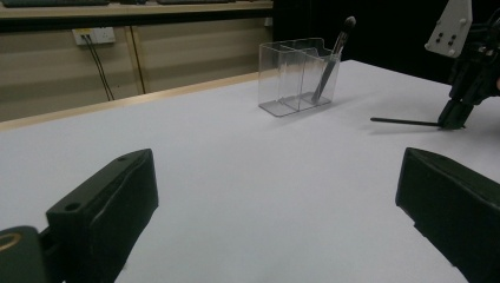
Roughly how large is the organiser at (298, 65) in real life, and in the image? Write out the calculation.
Real size ≈ 13.2 cm
Opposite edges: (258, 77), (336, 77)
Size in pixels = 336 - 258 = 78 px
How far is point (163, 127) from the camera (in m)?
0.37
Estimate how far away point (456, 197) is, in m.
0.07
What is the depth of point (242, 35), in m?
1.74
